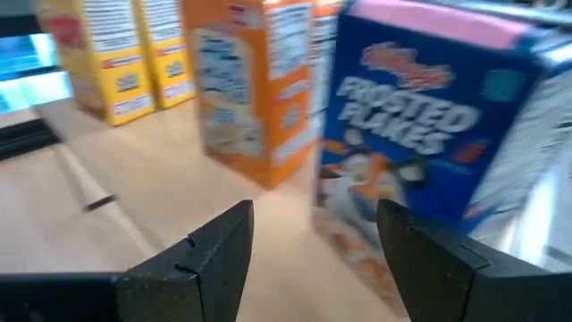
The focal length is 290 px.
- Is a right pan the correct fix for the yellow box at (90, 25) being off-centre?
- No
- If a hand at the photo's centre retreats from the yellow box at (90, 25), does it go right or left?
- Right
